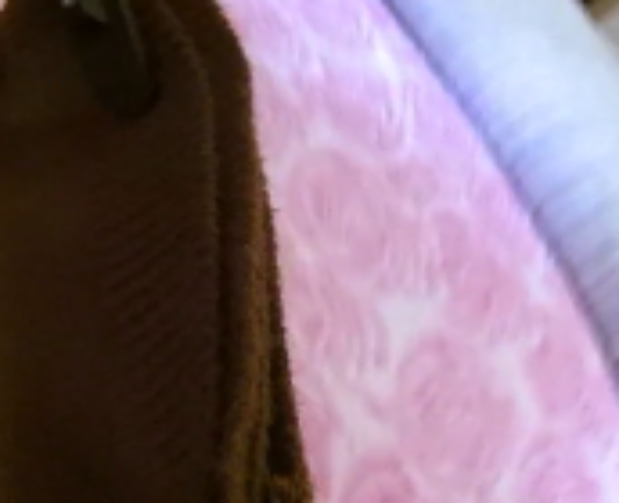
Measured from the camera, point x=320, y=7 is 0.611 m away.
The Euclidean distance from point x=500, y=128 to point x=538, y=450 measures 0.358 m.
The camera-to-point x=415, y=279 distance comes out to 0.436 m.
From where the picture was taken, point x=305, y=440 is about 0.294 m away.
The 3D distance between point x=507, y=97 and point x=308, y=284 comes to 0.411 m.
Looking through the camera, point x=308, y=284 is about 0.360 m away.
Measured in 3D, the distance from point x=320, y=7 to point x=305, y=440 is 0.448 m.
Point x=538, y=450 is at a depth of 0.426 m.
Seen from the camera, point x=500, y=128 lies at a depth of 0.668 m.
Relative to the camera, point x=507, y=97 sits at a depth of 0.668 m.
